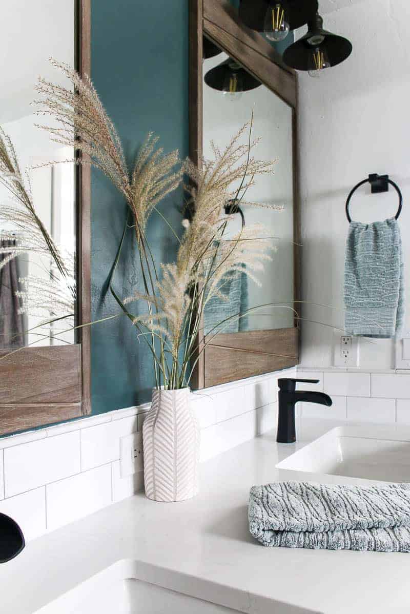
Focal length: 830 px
1. What's the biggest dimension of the outlet cover plate seen at (x=130, y=454)?
A. 0.46 meters
B. 0.11 meters
C. 0.22 meters
B. 0.11 meters
2. how wide would u say the teal hanging towel seen at (x=373, y=280) is
A. 0.12 meters
B. 0.19 meters
B. 0.19 meters
3. Estimate which is larger: the teal hanging towel seen at (x=373, y=280) or the white ceramic vase seen at (x=170, y=447).
A. the teal hanging towel
B. the white ceramic vase
A. the teal hanging towel
